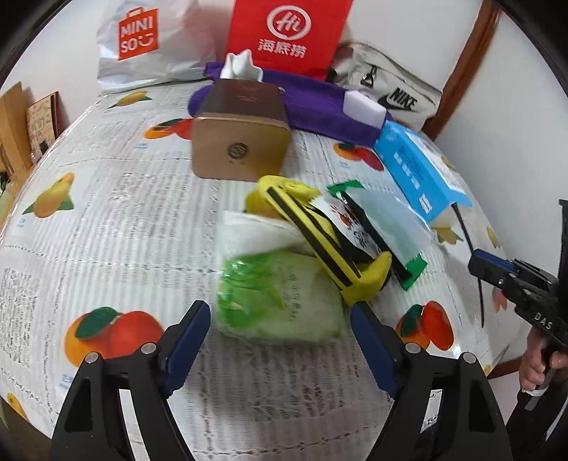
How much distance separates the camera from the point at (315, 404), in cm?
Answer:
11.0 cm
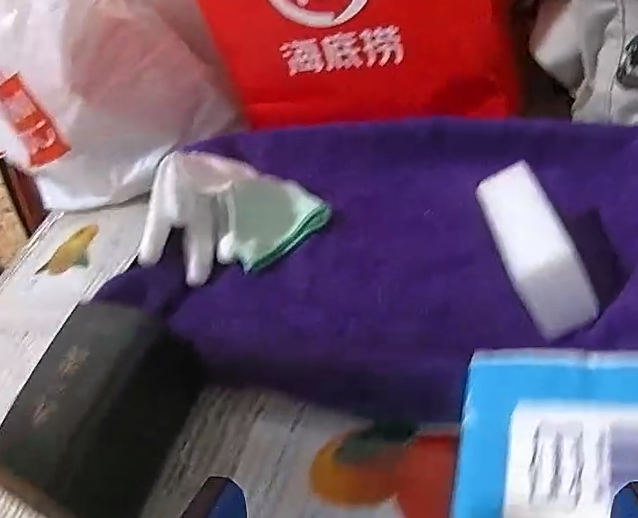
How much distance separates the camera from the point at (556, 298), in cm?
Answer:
23.3 cm
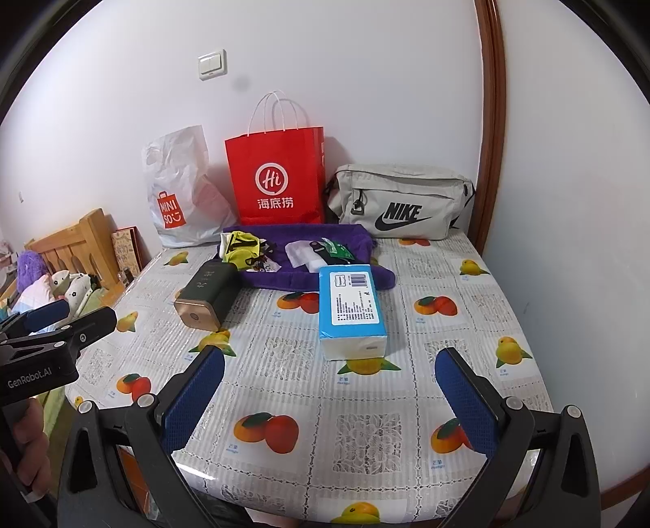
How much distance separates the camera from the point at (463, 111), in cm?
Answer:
53.6 cm
